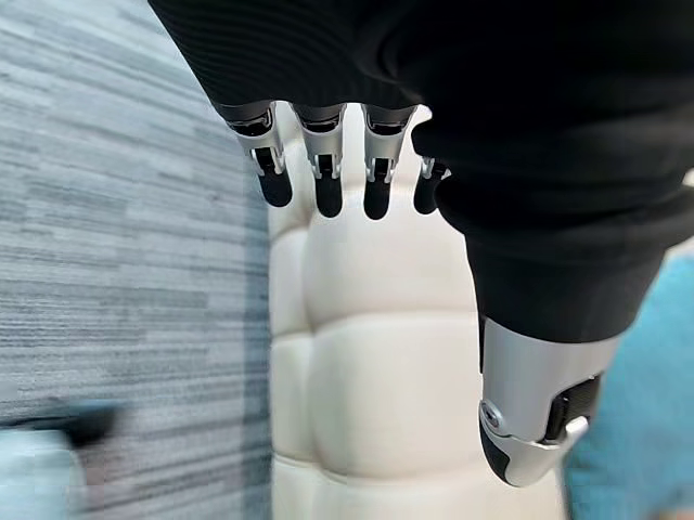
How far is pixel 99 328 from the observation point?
0.553 metres

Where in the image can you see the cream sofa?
(369,367)

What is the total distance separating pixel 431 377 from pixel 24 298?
61.1 centimetres

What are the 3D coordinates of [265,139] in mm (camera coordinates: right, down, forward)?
(-35, -56, 134)

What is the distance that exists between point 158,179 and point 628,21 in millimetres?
782

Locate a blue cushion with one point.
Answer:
[641,411]

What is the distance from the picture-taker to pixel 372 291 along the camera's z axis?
1.391 ft

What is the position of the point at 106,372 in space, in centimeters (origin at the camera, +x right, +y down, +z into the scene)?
(-39.5, 14.8, 54.2)

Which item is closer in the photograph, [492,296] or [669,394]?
[492,296]

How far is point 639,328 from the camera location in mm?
475

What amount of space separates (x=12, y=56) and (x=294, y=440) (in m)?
0.843

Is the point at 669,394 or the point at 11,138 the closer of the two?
the point at 669,394

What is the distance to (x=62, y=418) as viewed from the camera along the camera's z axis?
1.617 feet

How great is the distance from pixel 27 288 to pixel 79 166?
9.29 inches

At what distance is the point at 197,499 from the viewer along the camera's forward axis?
56.0 cm

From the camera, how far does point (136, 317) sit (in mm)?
585

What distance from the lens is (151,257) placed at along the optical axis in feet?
2.054

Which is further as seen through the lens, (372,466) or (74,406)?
(74,406)

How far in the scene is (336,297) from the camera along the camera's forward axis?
450 millimetres
